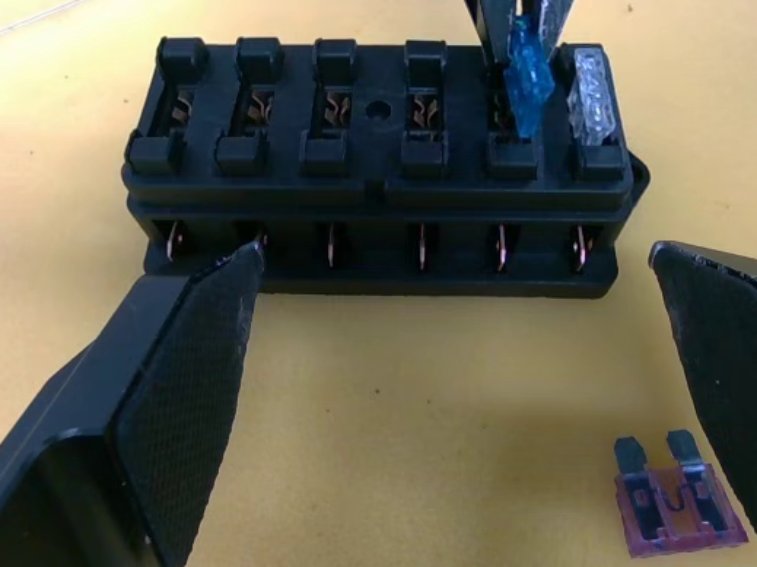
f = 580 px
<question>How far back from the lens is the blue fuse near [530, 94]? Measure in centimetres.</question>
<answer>9.3 centimetres from the camera.</answer>
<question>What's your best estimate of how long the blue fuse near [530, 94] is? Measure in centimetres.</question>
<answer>Approximately 2.0 centimetres.</answer>
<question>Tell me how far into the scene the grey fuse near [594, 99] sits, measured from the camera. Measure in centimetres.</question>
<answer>The depth is 10.0 centimetres.</answer>
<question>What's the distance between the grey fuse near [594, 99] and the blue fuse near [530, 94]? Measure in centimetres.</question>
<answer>About 1.4 centimetres, straight-line.</answer>
